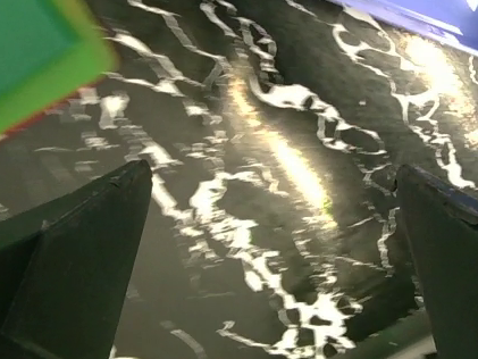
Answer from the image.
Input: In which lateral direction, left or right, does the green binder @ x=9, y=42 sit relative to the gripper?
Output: Left.
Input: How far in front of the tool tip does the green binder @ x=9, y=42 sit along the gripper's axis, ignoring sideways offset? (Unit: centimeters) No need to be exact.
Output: 10 cm ahead.
